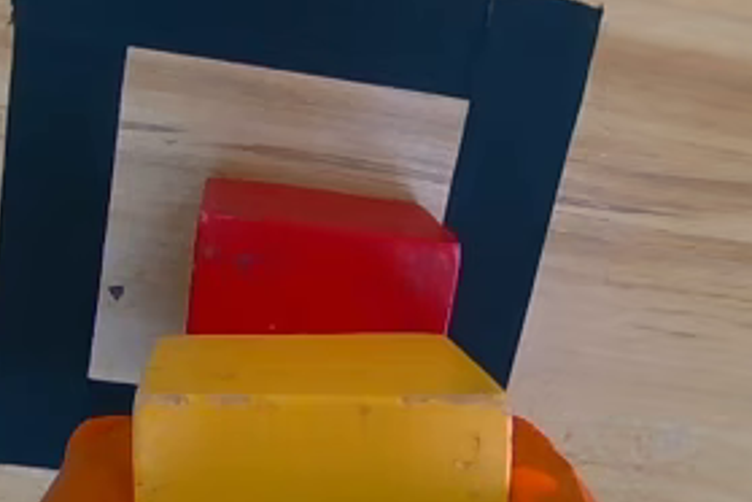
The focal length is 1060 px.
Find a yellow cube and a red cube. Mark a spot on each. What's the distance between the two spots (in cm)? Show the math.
Yellow cube: pixel (324, 484), depth ≈ 12.0 cm
Red cube: pixel (324, 255), depth ≈ 16.0 cm
Gap across the image ≈ 3.1 cm
Depth gap = 16.0 − 12.0 = 4.0 cm
Distance = √(gap across the image² + depth gap²) = √(3.1² + 4.0²) = 5.1 cm
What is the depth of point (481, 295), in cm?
20.3
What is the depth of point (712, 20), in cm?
18.8
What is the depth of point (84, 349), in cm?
20.5
